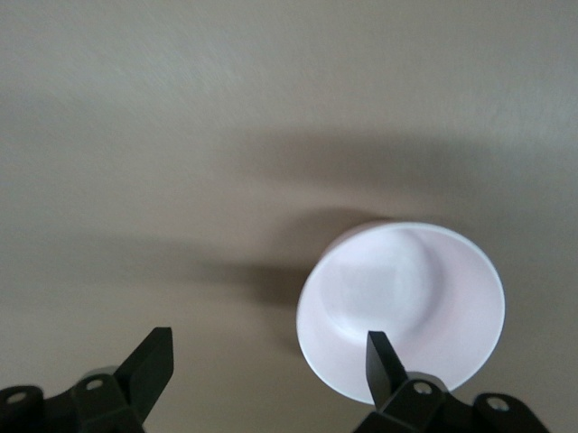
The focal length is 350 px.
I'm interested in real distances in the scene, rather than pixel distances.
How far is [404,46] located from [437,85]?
31mm

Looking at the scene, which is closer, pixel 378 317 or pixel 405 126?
pixel 405 126

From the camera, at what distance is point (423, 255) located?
23.5 cm

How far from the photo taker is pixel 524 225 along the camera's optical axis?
0.235 meters

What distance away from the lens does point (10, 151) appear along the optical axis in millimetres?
219

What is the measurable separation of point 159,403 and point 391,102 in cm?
28.1

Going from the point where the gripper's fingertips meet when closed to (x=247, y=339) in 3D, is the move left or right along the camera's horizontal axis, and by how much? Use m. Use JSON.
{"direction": "left", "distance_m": 0.022}

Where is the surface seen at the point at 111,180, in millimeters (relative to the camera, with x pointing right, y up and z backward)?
(-117, 26, -225)

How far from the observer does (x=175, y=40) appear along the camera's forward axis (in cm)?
20.2

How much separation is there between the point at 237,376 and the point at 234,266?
0.092m

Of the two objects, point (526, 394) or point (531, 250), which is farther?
point (526, 394)

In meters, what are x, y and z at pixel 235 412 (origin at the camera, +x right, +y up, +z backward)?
(-0.045, -0.154, -0.278)

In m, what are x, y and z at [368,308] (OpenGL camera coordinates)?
(0.054, -0.063, -0.249)

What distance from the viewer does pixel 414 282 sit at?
24.2 centimetres

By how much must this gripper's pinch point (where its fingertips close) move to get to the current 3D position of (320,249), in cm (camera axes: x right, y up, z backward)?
(3.0, 4.2, -7.5)

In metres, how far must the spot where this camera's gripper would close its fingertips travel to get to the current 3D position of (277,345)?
0.101

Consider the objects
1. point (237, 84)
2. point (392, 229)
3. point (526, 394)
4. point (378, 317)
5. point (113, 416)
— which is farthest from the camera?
point (526, 394)

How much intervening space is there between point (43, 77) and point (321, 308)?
0.226 meters

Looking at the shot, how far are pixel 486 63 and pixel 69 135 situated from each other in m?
0.258

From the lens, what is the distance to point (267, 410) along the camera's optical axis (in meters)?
0.277

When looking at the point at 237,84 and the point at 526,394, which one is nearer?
the point at 237,84

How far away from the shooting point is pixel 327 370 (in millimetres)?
221

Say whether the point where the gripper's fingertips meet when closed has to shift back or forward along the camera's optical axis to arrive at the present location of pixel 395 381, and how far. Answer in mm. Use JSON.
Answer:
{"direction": "back", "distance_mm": 49}

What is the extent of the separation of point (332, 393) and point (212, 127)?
0.218 meters

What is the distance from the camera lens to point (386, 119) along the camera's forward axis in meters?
0.215

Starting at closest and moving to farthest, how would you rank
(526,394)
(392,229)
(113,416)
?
1. (113,416)
2. (392,229)
3. (526,394)

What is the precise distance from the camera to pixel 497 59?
205mm
